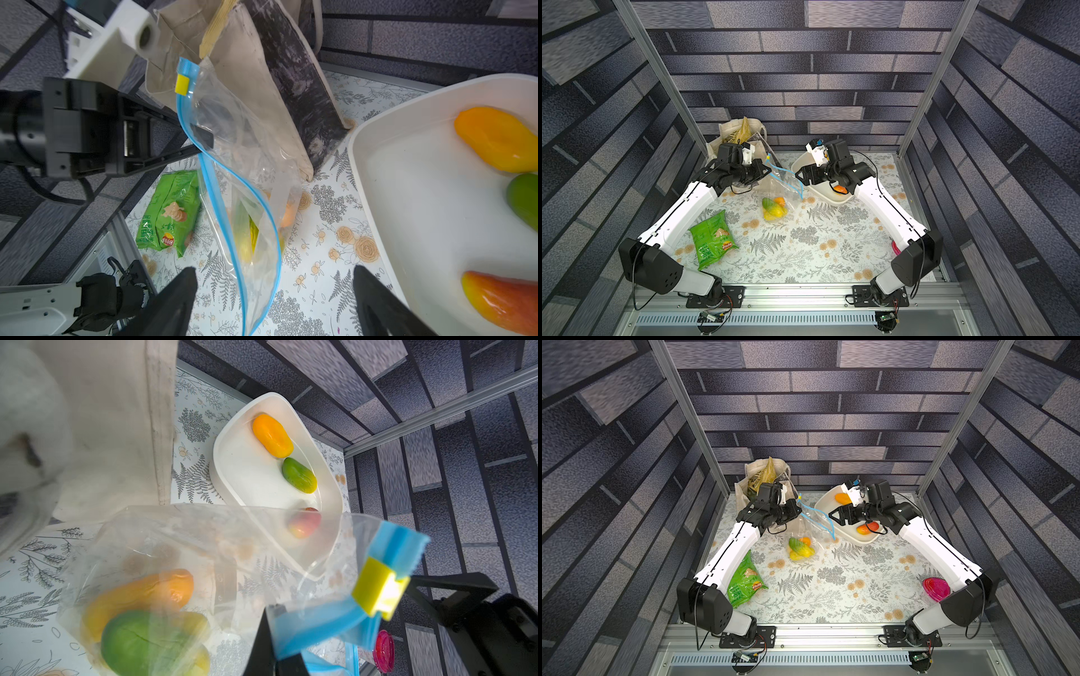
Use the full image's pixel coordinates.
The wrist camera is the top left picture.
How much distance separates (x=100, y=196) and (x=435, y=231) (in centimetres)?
85.2

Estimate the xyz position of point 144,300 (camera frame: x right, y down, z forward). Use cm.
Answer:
(-30.7, 29.5, 45.2)

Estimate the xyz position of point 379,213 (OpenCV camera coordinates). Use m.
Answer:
(0.195, 0.074, 0.340)

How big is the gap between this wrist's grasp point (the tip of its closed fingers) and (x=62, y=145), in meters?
0.157

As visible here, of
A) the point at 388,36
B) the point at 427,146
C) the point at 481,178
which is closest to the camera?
the point at 481,178

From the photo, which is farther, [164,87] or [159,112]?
[164,87]

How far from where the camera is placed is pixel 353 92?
0.470 meters

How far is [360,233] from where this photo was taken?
1.131 feet

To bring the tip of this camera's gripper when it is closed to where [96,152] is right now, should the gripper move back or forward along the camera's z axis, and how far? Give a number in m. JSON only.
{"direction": "forward", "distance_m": 0.045}

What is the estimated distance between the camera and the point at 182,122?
177 millimetres

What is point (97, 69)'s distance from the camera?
155mm

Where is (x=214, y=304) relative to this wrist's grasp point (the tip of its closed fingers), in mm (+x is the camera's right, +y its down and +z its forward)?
(-123, 216, 303)

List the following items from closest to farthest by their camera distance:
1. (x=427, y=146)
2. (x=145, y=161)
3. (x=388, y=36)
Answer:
(x=145, y=161)
(x=427, y=146)
(x=388, y=36)

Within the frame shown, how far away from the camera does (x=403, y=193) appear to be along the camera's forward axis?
13.39 inches

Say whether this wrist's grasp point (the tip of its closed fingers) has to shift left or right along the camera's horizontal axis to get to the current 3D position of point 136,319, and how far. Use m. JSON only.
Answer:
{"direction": "left", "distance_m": 0.045}

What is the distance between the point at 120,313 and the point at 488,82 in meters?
0.793

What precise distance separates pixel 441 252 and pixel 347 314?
0.173 metres

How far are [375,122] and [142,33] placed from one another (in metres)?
0.351

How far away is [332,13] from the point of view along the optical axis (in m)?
0.442

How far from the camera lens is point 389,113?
33.3cm

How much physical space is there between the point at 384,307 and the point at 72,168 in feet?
0.636

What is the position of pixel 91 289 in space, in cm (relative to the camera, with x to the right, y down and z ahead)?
(-35.5, 22.0, 37.0)

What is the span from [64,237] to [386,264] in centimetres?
85.0

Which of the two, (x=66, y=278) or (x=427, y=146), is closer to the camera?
(x=427, y=146)

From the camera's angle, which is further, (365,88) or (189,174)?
(189,174)

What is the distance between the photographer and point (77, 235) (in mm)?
595

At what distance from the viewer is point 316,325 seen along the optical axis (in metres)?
0.317
